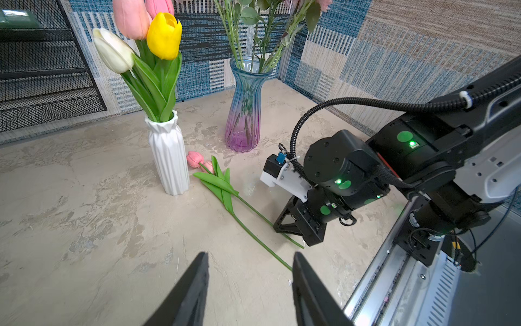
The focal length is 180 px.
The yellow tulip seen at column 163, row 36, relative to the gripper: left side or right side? left
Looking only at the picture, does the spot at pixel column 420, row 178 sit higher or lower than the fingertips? higher
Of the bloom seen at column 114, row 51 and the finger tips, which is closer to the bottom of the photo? the finger tips
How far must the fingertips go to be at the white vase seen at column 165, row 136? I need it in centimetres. 27.4 cm
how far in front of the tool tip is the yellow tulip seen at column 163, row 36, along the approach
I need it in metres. 0.157 m
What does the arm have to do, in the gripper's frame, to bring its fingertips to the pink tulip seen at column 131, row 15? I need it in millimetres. 125 mm to the left, 126 mm up, 168 mm forward
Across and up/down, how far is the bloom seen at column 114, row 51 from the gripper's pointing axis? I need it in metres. 0.145 m to the left, 0.095 m up
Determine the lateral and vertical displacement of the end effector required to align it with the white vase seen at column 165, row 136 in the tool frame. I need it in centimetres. 14.7 cm to the left, 2.1 cm down
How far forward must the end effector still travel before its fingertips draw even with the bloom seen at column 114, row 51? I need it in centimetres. 15.8 cm
